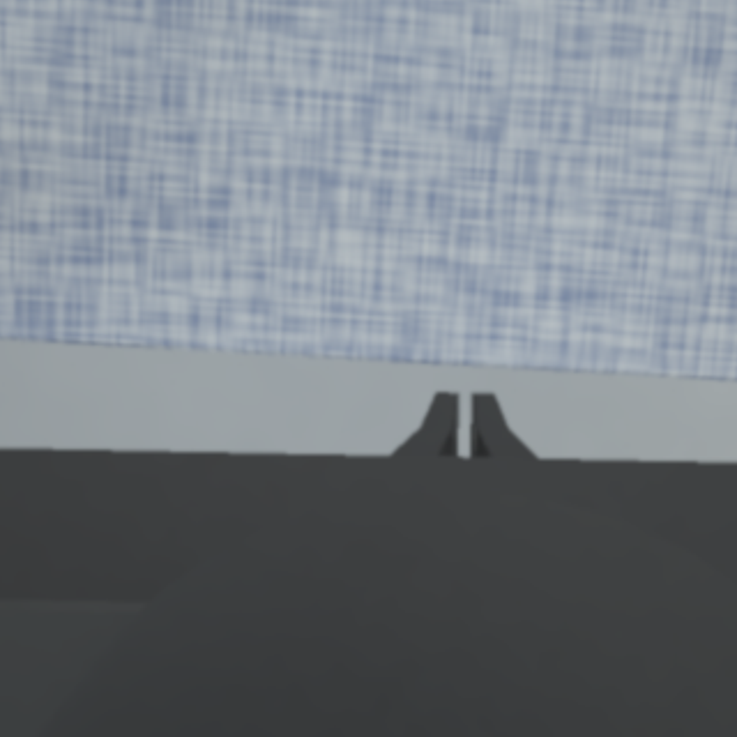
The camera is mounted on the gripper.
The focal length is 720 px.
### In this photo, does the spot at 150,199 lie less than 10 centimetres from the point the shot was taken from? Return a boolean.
false

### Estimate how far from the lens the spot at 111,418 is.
Estimated at 106.2 centimetres.

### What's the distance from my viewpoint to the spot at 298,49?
Roughly 22.6 centimetres from the viewpoint.

